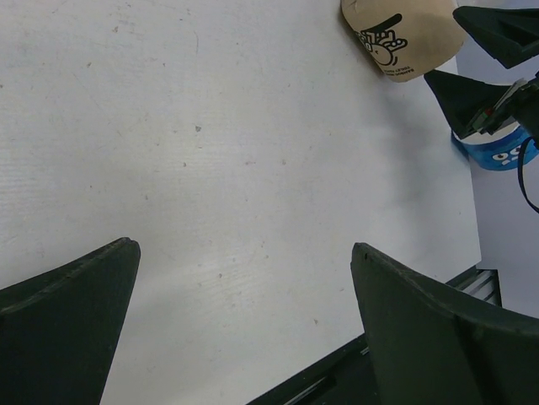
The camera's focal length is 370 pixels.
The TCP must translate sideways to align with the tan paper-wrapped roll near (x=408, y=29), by 16.3 cm to the right.
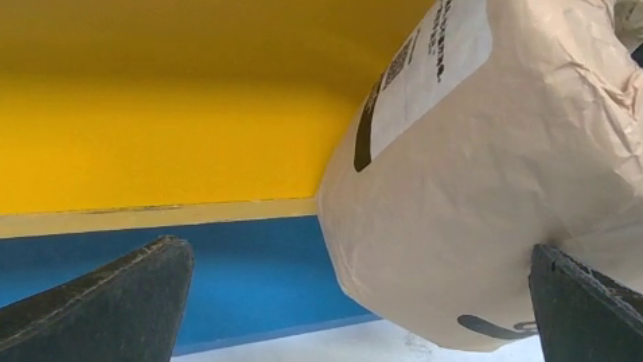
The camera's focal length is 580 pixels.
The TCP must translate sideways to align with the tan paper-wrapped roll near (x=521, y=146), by 3.8 cm to the right.
